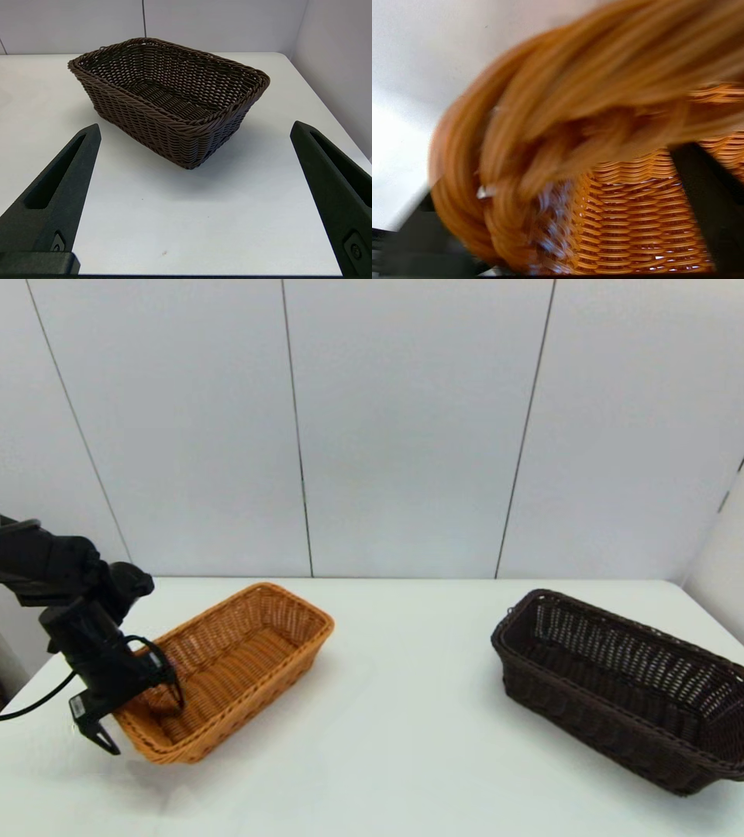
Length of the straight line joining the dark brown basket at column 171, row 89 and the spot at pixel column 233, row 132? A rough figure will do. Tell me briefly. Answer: About 170 mm.
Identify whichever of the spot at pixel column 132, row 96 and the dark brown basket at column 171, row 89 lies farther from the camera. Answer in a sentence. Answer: That's the dark brown basket at column 171, row 89.
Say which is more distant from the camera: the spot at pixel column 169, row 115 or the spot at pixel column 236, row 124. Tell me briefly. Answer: The spot at pixel column 236, row 124.
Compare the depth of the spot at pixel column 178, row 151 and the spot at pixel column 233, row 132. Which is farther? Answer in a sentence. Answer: The spot at pixel column 233, row 132 sits farther back.
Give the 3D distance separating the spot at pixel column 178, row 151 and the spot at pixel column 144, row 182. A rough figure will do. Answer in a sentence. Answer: They're about 67 mm apart.
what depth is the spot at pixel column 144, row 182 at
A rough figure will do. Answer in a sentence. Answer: That's 361 mm.
